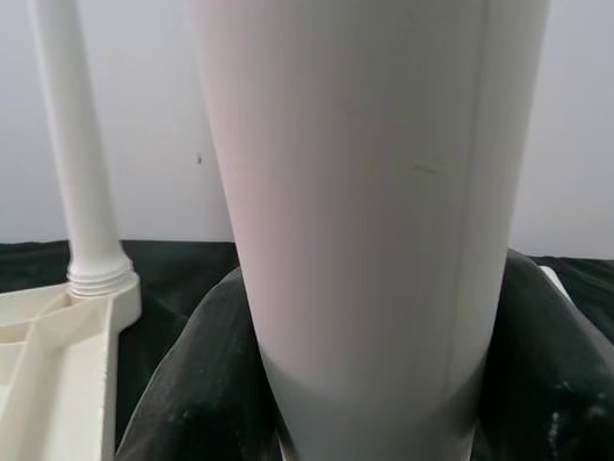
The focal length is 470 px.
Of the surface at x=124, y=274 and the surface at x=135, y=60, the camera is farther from the surface at x=135, y=60.
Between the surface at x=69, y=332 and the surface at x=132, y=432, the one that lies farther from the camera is the surface at x=69, y=332.
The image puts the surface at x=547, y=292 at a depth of 2.5 inches.
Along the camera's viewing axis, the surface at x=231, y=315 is 2.6 inches out.
